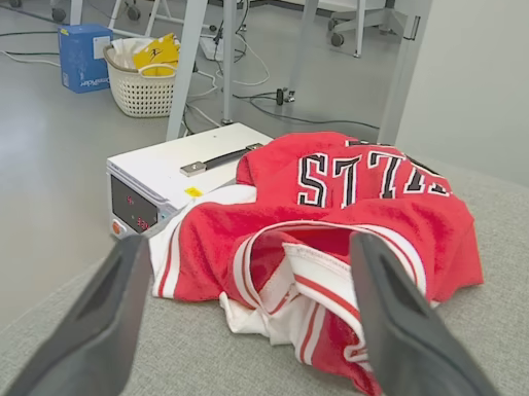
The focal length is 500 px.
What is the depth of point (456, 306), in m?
0.323
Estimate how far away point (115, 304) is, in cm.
8.4
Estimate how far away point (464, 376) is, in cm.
7.2
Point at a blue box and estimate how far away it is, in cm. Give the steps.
Location: (81, 41)
Edges: (85, 24), (85, 92)
Span in the image = 92 - 24 = 68 px
Real span ≈ 21.7 cm
Depth = focal length * real span / span in the image = 500 * 21.7 / 68 = 159.6 cm
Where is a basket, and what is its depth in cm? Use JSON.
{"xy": [141, 93], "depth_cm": 153.1}
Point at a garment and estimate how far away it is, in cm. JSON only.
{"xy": [251, 250], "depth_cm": 30.6}
